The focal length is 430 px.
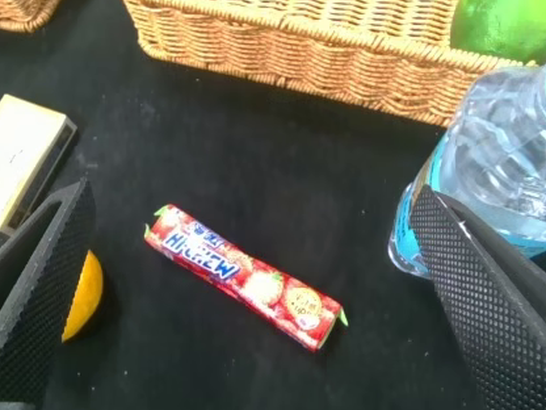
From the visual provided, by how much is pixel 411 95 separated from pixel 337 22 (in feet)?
0.297

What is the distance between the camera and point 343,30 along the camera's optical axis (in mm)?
246

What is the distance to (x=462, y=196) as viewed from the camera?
162mm

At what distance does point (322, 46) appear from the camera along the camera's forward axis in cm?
26.1

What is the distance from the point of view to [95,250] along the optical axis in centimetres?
28.1

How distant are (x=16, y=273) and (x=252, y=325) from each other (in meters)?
0.187

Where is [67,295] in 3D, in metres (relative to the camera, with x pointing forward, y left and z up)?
(0.096, 0.049, -0.021)

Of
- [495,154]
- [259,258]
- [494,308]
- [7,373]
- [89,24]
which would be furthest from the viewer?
[89,24]

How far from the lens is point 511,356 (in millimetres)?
85

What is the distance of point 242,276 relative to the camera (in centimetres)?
25.0

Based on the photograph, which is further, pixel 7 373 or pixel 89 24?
pixel 89 24

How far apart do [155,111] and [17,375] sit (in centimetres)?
26.6

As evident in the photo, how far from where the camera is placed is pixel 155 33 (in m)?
0.308

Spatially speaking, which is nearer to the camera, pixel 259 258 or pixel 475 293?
pixel 475 293

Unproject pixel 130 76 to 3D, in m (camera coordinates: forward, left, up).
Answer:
(0.327, 0.112, 0.101)

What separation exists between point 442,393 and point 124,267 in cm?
20.3

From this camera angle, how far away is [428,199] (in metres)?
0.122
